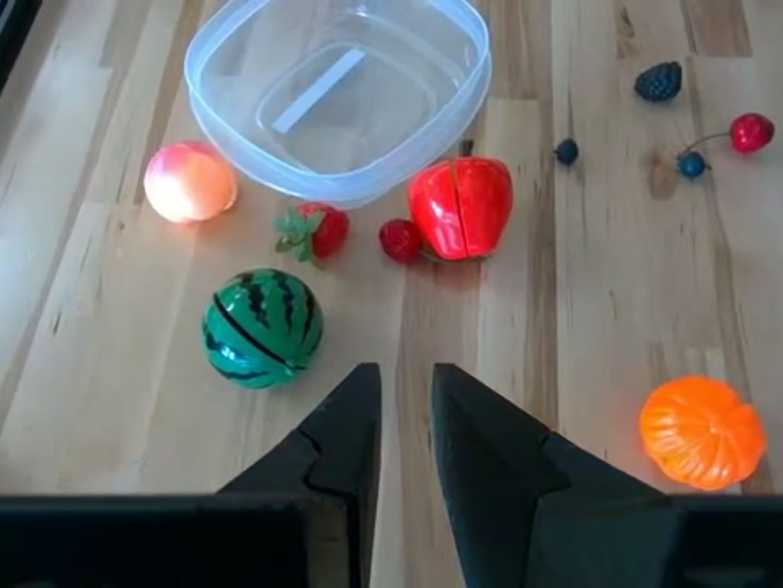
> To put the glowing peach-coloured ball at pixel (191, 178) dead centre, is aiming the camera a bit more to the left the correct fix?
yes
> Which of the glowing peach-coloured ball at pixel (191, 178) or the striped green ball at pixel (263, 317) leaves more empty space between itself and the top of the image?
the striped green ball
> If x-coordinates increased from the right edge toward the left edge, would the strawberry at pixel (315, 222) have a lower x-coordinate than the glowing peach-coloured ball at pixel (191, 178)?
yes
